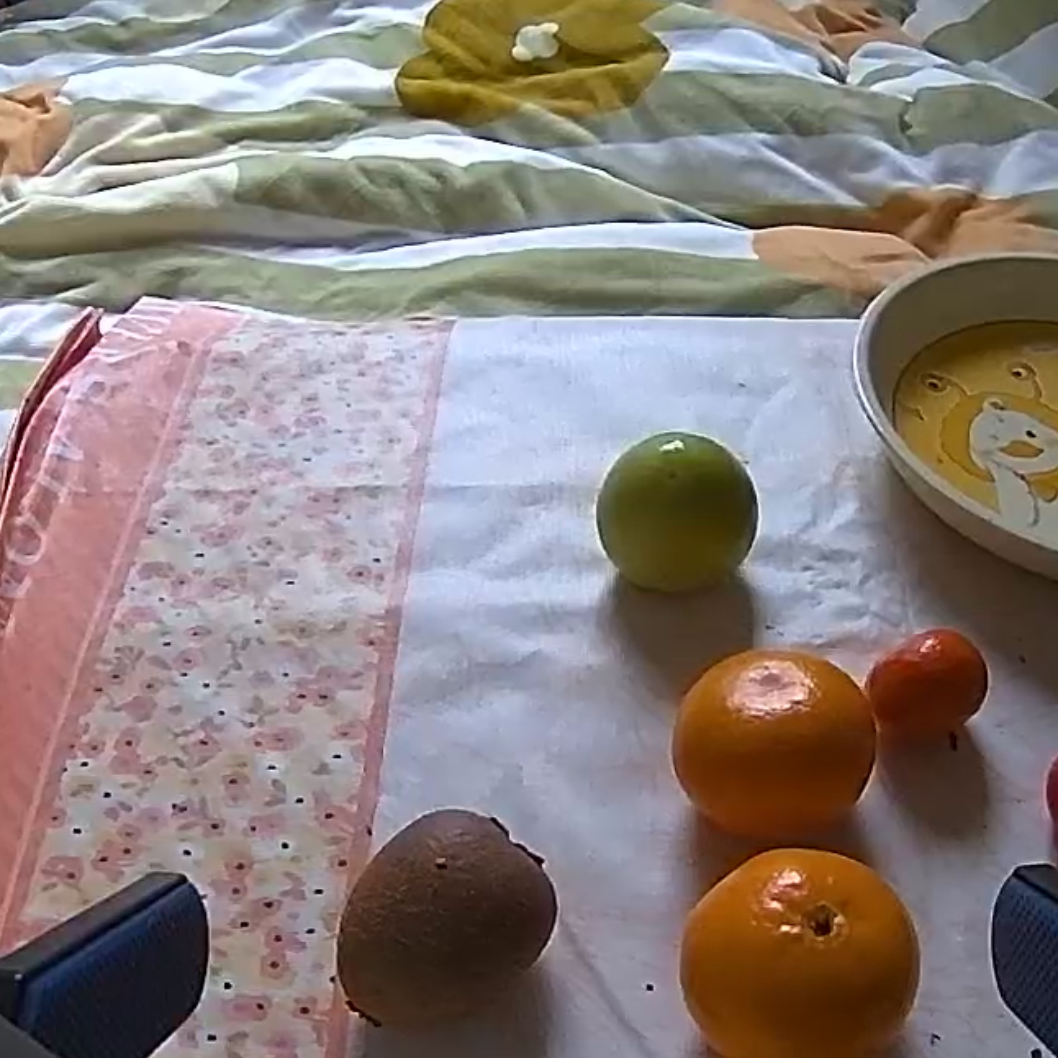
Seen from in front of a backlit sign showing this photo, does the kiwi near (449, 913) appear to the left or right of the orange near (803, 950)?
Left
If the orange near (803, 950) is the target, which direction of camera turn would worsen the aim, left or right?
Left
